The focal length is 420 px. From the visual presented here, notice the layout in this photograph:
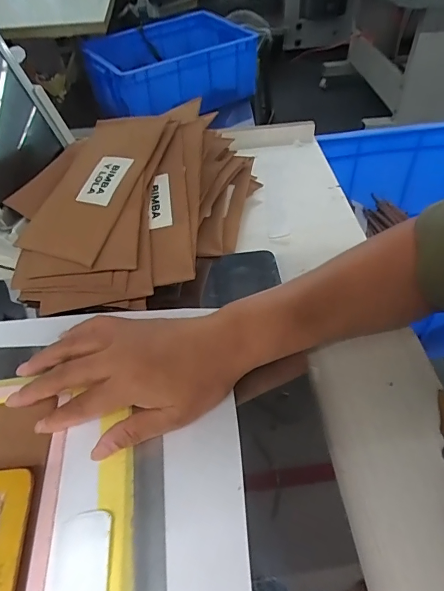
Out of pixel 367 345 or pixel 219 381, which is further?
pixel 367 345

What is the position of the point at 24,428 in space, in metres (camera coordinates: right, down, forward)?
(-0.151, 0.102, 0.323)

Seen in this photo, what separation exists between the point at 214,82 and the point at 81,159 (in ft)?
3.710

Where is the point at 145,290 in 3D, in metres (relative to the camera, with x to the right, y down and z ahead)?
(-0.070, -0.005, 0.383)

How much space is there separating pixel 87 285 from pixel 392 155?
23.66 inches

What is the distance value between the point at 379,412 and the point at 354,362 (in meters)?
0.048

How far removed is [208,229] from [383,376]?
0.234m

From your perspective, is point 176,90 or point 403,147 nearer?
point 403,147

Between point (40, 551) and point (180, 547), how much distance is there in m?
0.090

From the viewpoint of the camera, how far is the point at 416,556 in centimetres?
26.6

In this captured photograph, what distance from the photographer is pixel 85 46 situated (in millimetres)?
1391

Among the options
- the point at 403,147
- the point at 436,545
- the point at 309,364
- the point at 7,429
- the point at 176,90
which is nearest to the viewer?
the point at 436,545

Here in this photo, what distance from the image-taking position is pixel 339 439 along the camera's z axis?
1.074ft

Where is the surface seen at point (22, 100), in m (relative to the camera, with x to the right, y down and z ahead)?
(-0.233, -0.228, 0.488)

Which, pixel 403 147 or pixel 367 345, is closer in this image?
pixel 367 345

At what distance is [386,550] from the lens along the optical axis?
0.269m

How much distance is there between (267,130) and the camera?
0.621m

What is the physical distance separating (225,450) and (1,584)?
0.154 meters

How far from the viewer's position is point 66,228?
403 millimetres

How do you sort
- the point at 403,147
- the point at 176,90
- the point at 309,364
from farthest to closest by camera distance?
the point at 176,90 > the point at 403,147 > the point at 309,364

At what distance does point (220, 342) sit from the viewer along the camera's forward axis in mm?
316

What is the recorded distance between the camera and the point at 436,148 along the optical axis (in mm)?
741

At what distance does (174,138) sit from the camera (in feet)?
1.454
